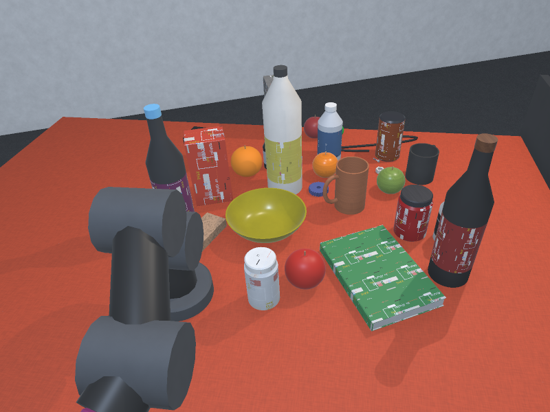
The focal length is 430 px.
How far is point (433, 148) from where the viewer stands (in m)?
1.07

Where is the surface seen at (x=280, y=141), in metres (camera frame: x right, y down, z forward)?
(0.012, -0.147, 0.968)

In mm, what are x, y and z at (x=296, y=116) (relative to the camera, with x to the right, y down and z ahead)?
(48, -198, 945)

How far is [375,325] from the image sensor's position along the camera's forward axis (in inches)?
29.24

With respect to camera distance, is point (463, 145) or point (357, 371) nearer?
point (357, 371)

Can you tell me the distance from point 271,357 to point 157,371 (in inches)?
11.06

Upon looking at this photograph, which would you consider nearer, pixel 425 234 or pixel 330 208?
pixel 425 234

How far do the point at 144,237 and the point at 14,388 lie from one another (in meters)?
0.37

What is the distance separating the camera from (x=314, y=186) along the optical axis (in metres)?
1.07

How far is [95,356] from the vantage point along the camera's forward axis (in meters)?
0.49

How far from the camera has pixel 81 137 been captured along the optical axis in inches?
53.67

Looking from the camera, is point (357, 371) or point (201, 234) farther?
point (201, 234)

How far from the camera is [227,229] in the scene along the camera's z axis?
98.0 cm

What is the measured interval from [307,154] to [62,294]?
0.71 m

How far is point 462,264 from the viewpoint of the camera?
2.544 feet

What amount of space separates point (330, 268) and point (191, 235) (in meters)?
0.30

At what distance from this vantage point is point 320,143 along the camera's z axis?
115.7 centimetres
